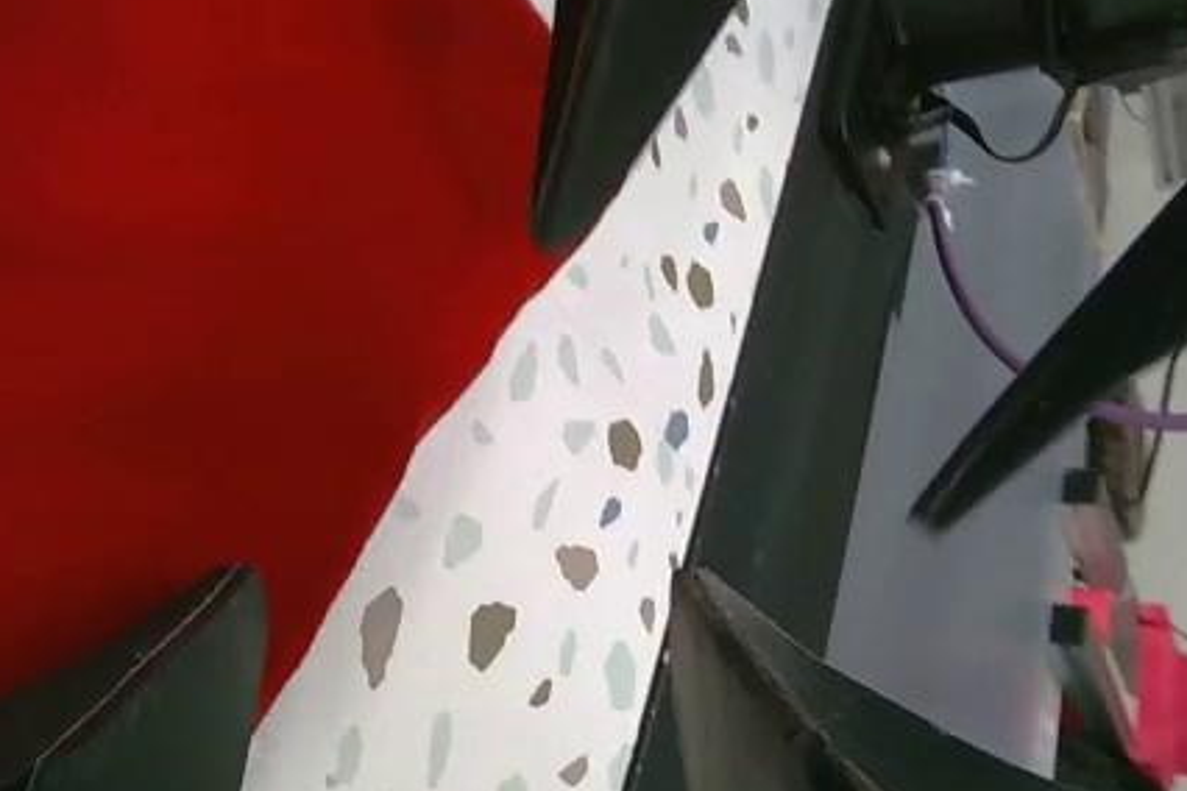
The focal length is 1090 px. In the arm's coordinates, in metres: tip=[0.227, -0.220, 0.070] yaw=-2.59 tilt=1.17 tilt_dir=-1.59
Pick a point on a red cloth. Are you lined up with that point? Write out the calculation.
Red cloth: pixel (79, 82)
Where the gripper would land if lowered vertically: (191, 561)
Offset right in the image ≈ -0.025 m
Offset up in the image ≈ 0.075 m
Image right, in the arm's axes = (cos(yaw), sin(yaw)) = (cos(-2.59), sin(-2.59)) = (-0.852, -0.524)
Image up, in the arm's axes = (-sin(yaw), cos(yaw)) = (0.524, -0.852)
Move = offset right × image right + offset up × image up = -0.025 × (-0.852, -0.524) + 0.075 × (0.524, -0.852) = (0.061, -0.051) m
Target = tip + move = (0.227, -0.220) + (0.061, -0.051) = (0.288, -0.271) m
Distance to move = √(0.061² + (-0.051)²) = 0.080 m
Lined up (within 0.02 m)? 0.080 ≥ 0.02, so no
